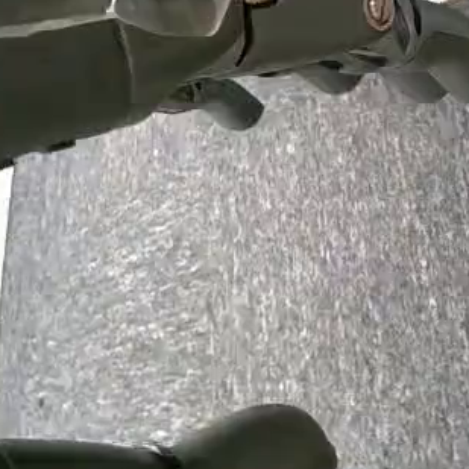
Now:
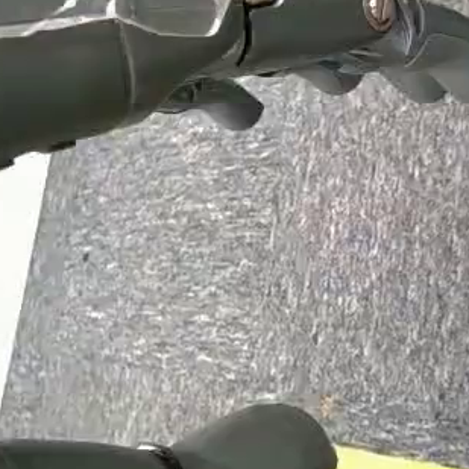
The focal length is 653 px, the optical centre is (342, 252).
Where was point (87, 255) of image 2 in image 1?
[43, 400]
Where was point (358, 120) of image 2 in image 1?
[271, 221]
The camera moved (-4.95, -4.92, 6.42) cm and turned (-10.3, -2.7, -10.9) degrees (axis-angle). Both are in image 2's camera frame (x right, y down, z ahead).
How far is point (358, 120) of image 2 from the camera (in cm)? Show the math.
Same point in image 1: (271, 221)
Lens distortion: small
Corrected for the turn = (271, 221) rotated by (10.3, 2.7, 10.9) degrees = (319, 92)
Shift in x = 319 - 358 = -39 px
Pixels from centre = 319 - 342 = -23 px
Depth = (focal length * move right - pixels from centre * move ahead) / shift = (653 * (-4.95) - (-23) * 6.42) / (-39) = (-3232.35 - (-147.66)) / (-39) = -3084.69 / (-39) = 79.1 cm
